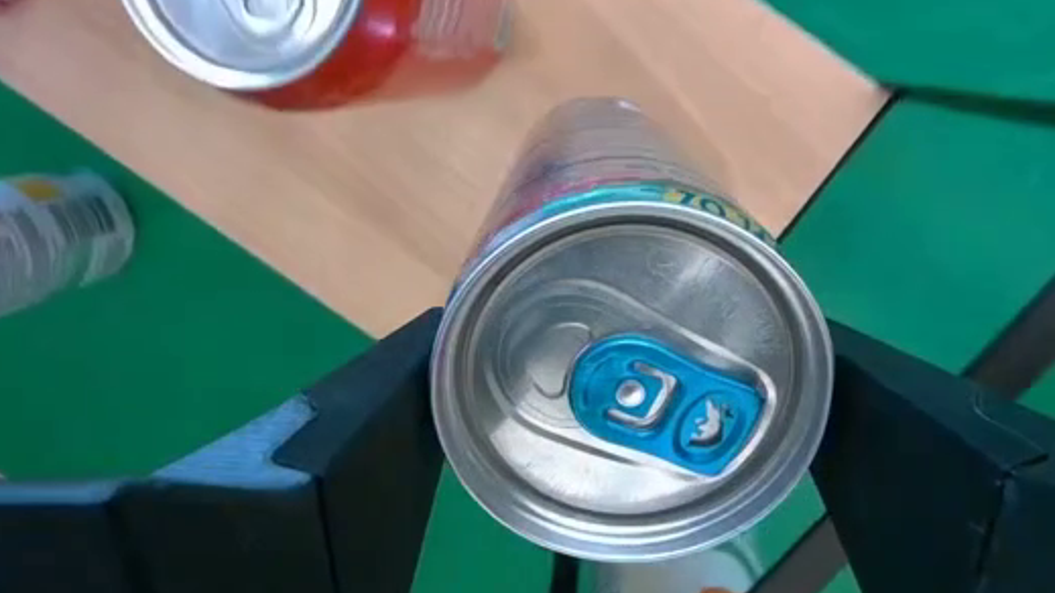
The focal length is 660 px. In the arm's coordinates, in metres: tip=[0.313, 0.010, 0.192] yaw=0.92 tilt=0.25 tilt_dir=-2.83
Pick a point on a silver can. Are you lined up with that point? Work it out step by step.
Silver can: pixel (27, 234)
Spot straight below the gripper: (639, 347)
Gap right in the picture ≈ -0.270 m
Gap up in the picture ≈ -0.018 m (measured in the arm's xy plane; from this camera angle, the point appears above the landing spot)
Picture right, in the arm's axes = (cos(yaw), sin(yaw)) = (cos(0.92), sin(0.92)) = (0.606, 0.796)
Picture up, in the arm's axes = (-sin(yaw), cos(yaw)) = (-0.796, 0.606)
Move = gap right × picture right + gap up × picture up = -0.270 × (0.606, 0.796) + (-0.018) × (-0.796, 0.606) = (-0.149, -0.226) m
Target = tip + move = (0.313, 0.010) + (-0.149, -0.226) = (0.164, -0.216) m
Distance to move = √((-0.149)² + (-0.226)²) = 0.271 m
Lined up (within 0.02 m)? 0.271 ≥ 0.02, so no
